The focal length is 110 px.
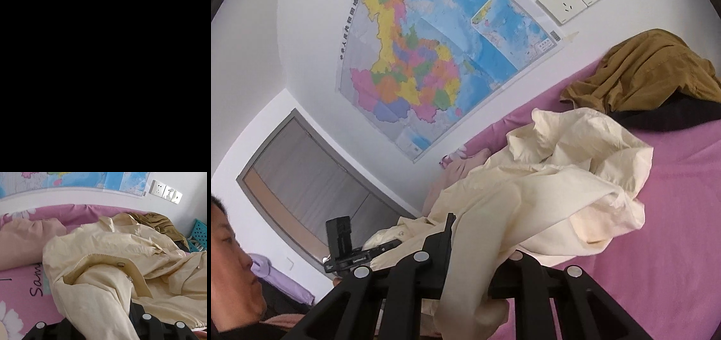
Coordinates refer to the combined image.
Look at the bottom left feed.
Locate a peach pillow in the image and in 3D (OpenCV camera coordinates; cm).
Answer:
[19,245], at (-23.6, -3.6, 25.7)

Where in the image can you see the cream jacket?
(108,265)

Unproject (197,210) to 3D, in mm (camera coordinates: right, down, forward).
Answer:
(749, -394, 630)

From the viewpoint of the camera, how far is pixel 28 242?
280 millimetres

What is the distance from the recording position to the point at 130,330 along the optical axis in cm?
6.0

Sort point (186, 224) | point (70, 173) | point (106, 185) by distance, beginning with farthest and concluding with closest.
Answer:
1. point (186, 224)
2. point (106, 185)
3. point (70, 173)

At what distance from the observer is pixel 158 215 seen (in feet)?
1.853

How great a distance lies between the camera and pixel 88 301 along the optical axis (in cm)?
7.6

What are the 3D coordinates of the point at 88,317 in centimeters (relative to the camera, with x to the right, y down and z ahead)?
(-1.1, 4.0, 6.6)

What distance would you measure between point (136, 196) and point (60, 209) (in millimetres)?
370

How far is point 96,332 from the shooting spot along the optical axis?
0.058 m

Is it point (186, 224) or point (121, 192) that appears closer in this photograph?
point (121, 192)

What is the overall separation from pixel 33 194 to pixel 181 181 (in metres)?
0.773

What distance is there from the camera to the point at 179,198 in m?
0.536

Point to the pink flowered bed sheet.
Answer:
(7, 297)

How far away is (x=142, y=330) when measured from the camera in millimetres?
64

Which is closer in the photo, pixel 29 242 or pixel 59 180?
pixel 29 242

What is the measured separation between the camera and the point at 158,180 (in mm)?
445

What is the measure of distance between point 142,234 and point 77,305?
39.7 centimetres

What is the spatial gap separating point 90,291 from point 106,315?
0.024 metres
